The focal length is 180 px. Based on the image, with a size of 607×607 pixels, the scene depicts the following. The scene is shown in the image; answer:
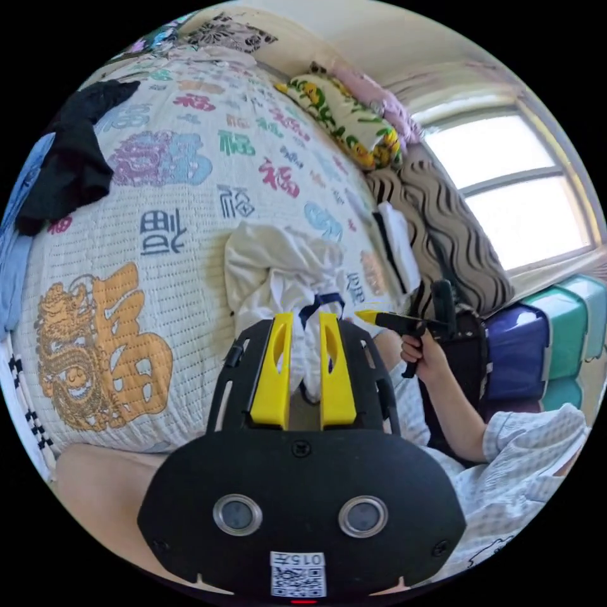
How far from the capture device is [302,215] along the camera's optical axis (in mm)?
398

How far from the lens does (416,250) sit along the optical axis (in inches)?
37.30

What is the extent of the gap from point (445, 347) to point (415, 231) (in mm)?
728

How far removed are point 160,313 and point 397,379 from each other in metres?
0.55

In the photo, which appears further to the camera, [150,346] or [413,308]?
[413,308]

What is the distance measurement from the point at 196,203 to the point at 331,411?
12.79 inches

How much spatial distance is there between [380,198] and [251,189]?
105.8cm

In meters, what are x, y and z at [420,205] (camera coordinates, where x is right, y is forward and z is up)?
(0.744, 0.909, 0.677)

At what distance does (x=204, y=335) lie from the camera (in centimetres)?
21.0

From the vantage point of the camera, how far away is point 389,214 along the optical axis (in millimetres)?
676

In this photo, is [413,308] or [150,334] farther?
[413,308]

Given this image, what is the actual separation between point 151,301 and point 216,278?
9.7 centimetres

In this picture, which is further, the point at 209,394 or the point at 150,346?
the point at 209,394

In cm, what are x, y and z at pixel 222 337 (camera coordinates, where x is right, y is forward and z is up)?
(-11.6, 22.6, -4.0)

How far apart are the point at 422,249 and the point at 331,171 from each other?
0.72 metres

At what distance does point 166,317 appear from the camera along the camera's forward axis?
0.18 metres

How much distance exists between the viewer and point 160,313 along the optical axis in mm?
175

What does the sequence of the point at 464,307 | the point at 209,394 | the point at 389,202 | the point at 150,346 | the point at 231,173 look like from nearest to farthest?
the point at 150,346
the point at 209,394
the point at 231,173
the point at 464,307
the point at 389,202

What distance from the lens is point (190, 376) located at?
0.612 ft

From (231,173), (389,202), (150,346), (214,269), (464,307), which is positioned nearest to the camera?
(150,346)

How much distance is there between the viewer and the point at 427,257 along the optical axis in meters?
0.93

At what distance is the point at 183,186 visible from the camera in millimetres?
210

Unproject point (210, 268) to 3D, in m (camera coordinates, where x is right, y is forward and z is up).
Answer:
(-0.139, 0.231, 0.058)
